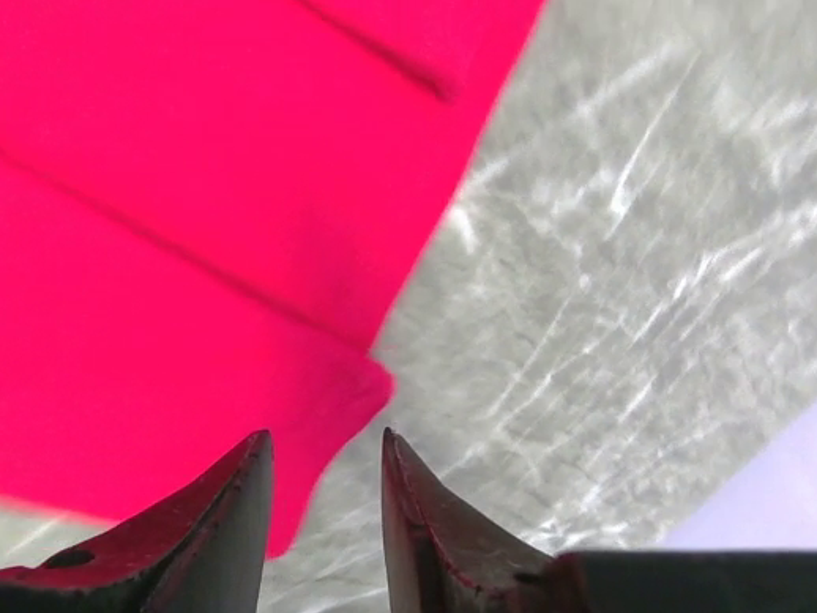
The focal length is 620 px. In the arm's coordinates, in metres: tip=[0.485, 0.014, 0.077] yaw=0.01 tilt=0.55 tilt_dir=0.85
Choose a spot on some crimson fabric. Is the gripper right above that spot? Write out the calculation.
Crimson fabric: pixel (133, 224)
Going straight down, the gripper lands at: (260, 346)
Gap right in the image ~ -0.033 m
Gap up in the image ~ 0.042 m
Image right, in the arm's axes = (cos(yaw), sin(yaw)) = (cos(0.01), sin(0.01)) = (1.000, 0.010)
Image up, in the arm's axes = (-sin(yaw), cos(yaw)) = (-0.010, 1.000)
Move = gap right * image right + gap up * image up = -0.033 * (1.000, 0.010) + 0.042 * (-0.010, 1.000) = (-0.033, 0.042) m
Goal = tip + move = (0.485, 0.014) + (-0.033, 0.042) = (0.452, 0.056) m
Length of the move = sqrt((-0.033)**2 + 0.042**2) = 0.053 m
Lined up (within 0.02 m)? 0.053 >= 0.02, so no
